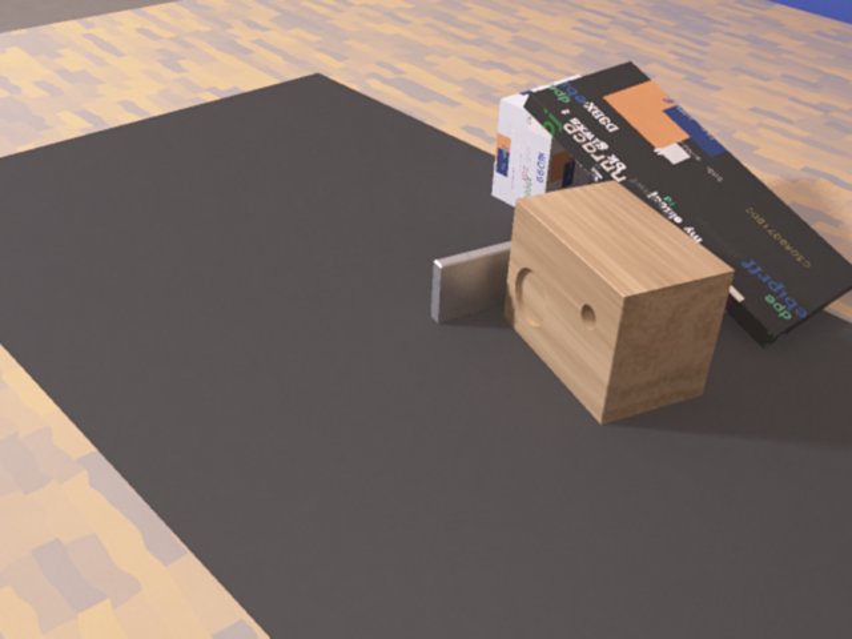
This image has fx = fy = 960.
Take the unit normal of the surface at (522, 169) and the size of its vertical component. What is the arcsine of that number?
~0 deg
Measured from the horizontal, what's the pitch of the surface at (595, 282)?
~89 deg
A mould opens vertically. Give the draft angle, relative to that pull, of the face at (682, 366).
~0 deg
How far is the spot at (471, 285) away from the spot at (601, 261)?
~9.2 cm
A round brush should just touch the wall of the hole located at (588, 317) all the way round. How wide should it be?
~1.2 cm
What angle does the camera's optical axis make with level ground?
~35 deg
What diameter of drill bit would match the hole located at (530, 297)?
~3.0 cm
